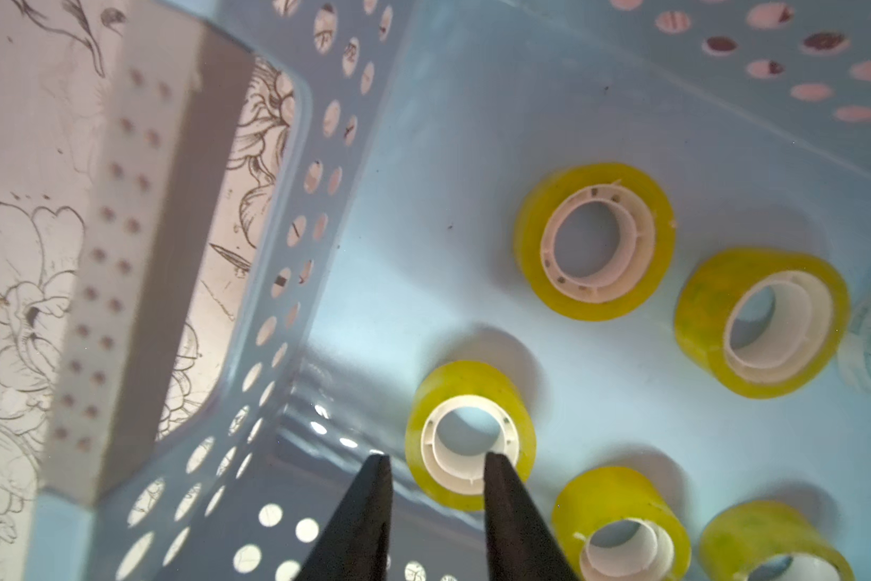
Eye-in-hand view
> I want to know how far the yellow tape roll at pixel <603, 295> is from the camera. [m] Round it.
approx. 0.12 m
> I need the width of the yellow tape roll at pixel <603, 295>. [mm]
approx. 51 mm
